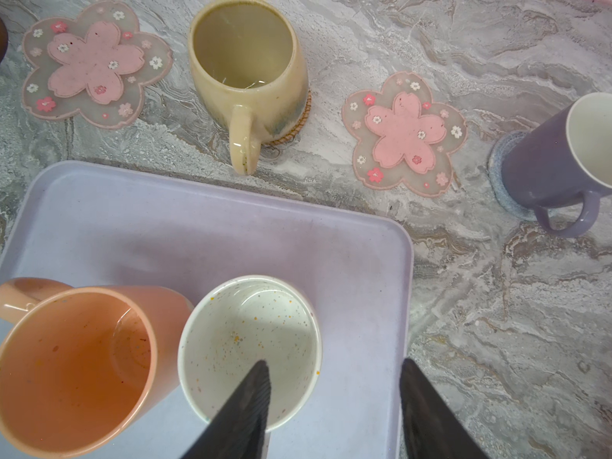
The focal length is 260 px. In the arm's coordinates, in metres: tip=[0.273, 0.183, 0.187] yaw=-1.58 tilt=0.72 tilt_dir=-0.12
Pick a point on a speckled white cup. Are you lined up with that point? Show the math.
Speckled white cup: at (252, 321)
Going straight down, the gripper lands at: (321, 343)
Gap right in the image ≈ -0.062 m
Gap up in the image ≈ 0.006 m
Image right, in the arm's axes = (cos(yaw), sin(yaw)) = (cos(-1.58), sin(-1.58)) = (-0.009, -1.000)
Image up, in the arm's axes = (-sin(yaw), cos(yaw)) = (1.000, -0.009)
Move = gap right * image right + gap up * image up = -0.062 * (-0.009, -1.000) + 0.006 * (1.000, -0.009) = (0.007, 0.062) m
Goal = tip + move = (0.273, 0.183) + (0.007, 0.062) = (0.280, 0.245) m
Length of the move = sqrt(0.007^2 + 0.062^2) = 0.062 m
Lined up (within 0.02 m)? 0.062 >= 0.02, so no
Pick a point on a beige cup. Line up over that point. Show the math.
Beige cup: at (247, 62)
Going straight down, the gripper lands at: (321, 343)
Gap right in the image ≈ -0.076 m
Gap up in the image ≈ 0.234 m
Image right, in the arm's axes = (cos(yaw), sin(yaw)) = (cos(-1.58), sin(-1.58)) = (-0.009, -1.000)
Image up, in the arm's axes = (-sin(yaw), cos(yaw)) = (1.000, -0.009)
Move = gap right * image right + gap up * image up = -0.076 * (-0.009, -1.000) + 0.234 * (1.000, -0.009) = (0.235, 0.074) m
Goal = tip + move = (0.273, 0.183) + (0.235, 0.074) = (0.508, 0.257) m
Length of the move = sqrt(0.235^2 + 0.074^2) = 0.246 m
Lined up to begin with (within 0.02 m)? 0.246 >= 0.02, so no
